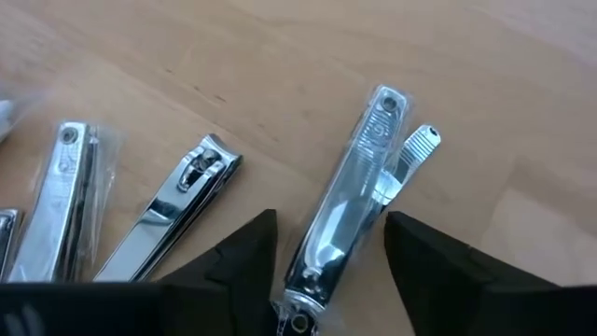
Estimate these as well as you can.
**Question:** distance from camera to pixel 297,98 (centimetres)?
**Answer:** 10.6 cm

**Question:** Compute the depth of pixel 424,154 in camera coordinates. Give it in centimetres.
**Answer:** 10.4 cm

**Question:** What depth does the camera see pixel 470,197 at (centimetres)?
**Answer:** 10.4 cm

